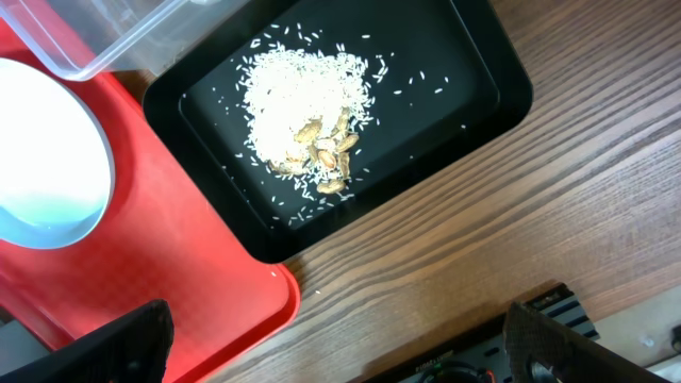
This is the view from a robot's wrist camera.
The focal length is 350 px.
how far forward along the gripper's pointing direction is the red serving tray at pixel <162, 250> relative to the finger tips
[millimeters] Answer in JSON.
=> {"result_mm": 233}
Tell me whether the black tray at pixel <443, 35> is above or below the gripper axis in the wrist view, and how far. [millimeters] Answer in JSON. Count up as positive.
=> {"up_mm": 70}
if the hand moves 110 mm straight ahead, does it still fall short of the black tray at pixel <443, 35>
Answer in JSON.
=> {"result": true}
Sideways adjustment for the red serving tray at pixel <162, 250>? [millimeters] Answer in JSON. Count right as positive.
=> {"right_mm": -188}
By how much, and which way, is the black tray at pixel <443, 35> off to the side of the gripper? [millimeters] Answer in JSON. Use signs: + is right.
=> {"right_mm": 85}
